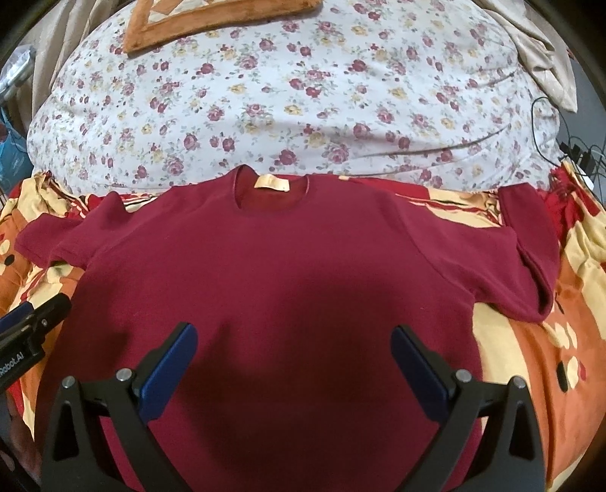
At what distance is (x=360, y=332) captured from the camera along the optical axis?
0.139 meters

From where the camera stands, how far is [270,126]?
0.298 metres

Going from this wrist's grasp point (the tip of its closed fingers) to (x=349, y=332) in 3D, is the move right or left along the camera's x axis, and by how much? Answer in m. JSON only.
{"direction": "right", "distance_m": 0.035}

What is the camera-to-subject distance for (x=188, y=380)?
0.120 m

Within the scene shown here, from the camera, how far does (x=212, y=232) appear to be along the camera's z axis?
0.737ft

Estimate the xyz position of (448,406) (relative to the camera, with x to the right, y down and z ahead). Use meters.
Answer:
(0.052, 0.050, 0.053)

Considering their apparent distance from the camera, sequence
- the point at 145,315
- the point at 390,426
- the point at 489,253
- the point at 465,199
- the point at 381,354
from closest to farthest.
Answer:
1. the point at 390,426
2. the point at 381,354
3. the point at 145,315
4. the point at 489,253
5. the point at 465,199

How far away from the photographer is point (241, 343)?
0.140m

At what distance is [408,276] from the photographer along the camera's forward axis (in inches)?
6.61

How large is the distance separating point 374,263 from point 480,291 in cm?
10.0

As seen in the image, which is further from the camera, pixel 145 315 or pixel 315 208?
pixel 315 208

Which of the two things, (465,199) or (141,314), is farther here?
(465,199)

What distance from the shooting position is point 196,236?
0.221m

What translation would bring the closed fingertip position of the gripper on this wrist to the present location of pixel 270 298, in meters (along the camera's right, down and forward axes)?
(-0.017, -0.008, 0.034)

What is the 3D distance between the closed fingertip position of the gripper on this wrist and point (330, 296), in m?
0.041

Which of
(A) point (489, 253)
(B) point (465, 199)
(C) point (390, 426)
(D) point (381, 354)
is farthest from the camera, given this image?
(B) point (465, 199)

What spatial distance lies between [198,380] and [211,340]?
3.0cm

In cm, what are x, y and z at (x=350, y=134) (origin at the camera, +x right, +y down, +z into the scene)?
(8.2, -17.5, 28.9)

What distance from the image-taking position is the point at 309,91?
11.33 inches

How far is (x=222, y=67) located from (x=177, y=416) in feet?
1.512

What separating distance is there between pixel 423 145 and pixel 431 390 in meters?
0.344

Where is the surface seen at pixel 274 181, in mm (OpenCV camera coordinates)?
(-25, -102, 298)

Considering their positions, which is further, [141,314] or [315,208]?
[315,208]

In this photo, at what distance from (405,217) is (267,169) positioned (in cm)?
21.1

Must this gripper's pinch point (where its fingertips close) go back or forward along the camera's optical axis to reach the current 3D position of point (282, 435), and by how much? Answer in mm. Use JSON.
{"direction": "back", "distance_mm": 31}

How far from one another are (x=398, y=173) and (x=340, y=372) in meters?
0.316

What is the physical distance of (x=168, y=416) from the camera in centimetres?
10.1
